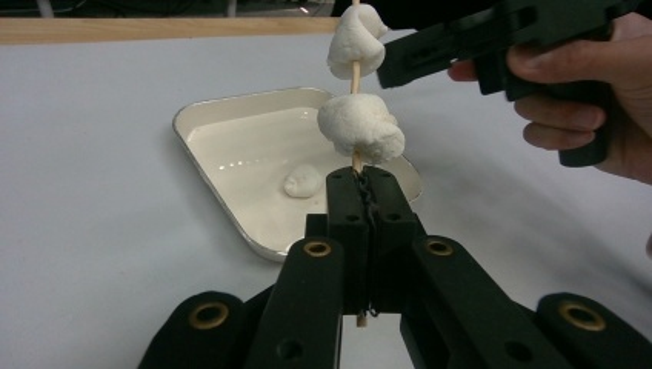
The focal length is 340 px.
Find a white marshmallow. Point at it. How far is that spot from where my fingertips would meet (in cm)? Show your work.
Where the fingertips would meet: pixel (354, 206), depth ≈ 11.4 cm
White marshmallow: pixel (355, 45), depth ≈ 14.6 cm
Ahead = object depth − fingertip depth = 14.6 − 11.4 = 3.2 cm
Right of the fingertips ≈ 0.3 cm
Down from the fingertips ≈ -6.9 cm
Distance = √(ahead² + right² + down²) = √(3.2² + 0.3² + (-6.9)²) = 7.6 cm
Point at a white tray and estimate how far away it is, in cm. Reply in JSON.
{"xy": [249, 134], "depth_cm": 27.0}
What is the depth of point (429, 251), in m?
0.072
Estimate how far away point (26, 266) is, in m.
0.161
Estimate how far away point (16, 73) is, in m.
0.254
